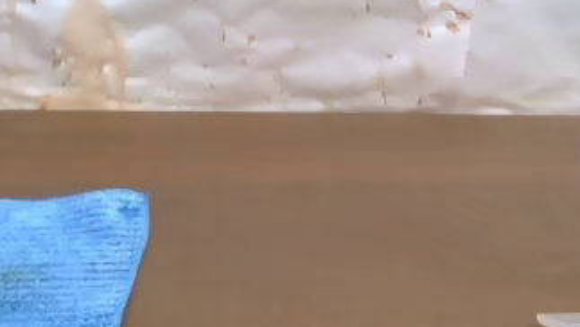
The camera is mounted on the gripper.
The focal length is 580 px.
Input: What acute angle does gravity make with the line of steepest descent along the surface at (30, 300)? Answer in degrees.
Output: Roughly 89°.
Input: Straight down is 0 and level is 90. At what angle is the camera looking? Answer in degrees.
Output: Roughly 61°.
